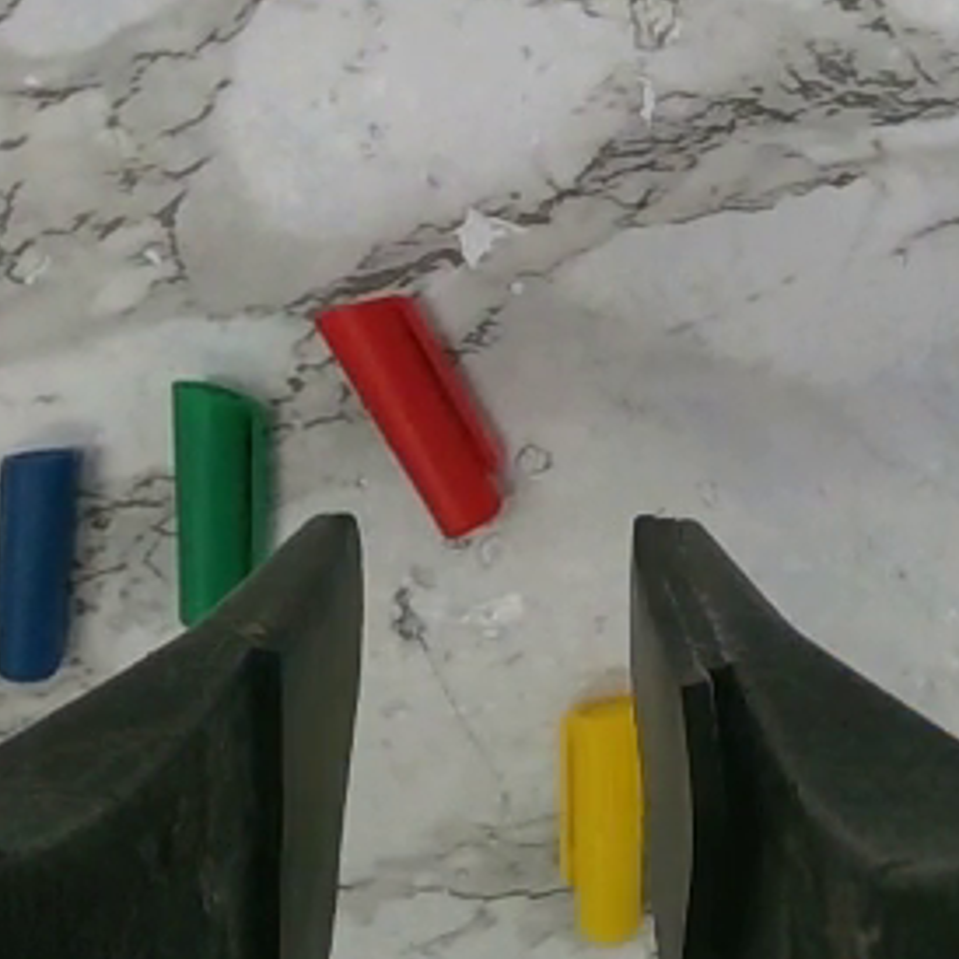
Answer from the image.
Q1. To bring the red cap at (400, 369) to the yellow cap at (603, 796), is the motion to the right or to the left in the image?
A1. right

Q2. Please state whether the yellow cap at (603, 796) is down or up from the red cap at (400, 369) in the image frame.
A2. down

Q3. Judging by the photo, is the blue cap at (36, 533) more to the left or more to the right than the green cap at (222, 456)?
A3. left

